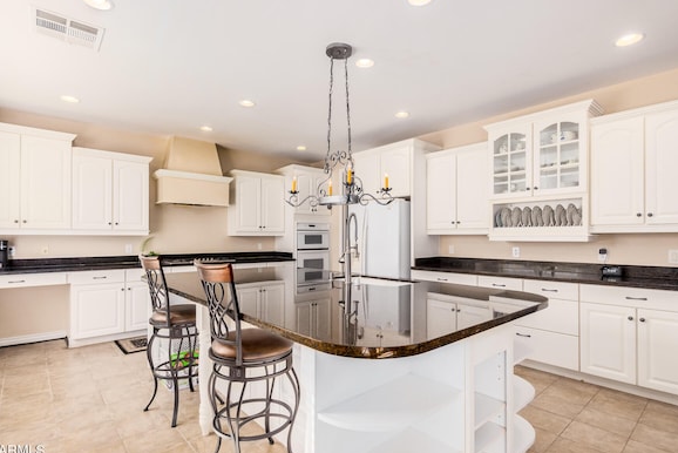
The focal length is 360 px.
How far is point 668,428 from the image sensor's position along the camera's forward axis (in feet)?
7.95

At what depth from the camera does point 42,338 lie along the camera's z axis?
4.33 m

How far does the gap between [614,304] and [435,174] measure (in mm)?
2247

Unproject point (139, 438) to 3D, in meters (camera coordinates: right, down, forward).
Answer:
(-1.25, 1.33, 2.30)

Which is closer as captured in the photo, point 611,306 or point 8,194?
point 611,306

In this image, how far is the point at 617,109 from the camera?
3.34 metres

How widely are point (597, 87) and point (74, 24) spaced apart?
425 cm

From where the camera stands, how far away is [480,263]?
14.3 ft

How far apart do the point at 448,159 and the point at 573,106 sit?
1.38 m

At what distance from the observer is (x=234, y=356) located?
1.81m

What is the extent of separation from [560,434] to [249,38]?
3.34 m

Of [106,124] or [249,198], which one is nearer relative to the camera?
[106,124]

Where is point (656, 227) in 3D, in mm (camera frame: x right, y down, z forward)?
(2541, 3, 2936)

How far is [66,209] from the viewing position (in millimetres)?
4155

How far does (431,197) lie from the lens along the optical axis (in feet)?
14.9

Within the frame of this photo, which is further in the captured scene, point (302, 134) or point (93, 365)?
point (302, 134)

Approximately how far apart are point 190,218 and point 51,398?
9.74 ft

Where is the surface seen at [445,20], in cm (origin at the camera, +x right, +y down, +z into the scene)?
(68, -132, 233)

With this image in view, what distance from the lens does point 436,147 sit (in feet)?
15.5

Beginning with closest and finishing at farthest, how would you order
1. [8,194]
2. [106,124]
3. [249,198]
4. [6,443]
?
[6,443]
[8,194]
[106,124]
[249,198]

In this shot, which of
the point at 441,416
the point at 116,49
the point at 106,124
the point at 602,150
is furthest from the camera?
the point at 106,124

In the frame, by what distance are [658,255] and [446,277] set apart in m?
1.85

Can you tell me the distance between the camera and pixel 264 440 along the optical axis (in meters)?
2.26
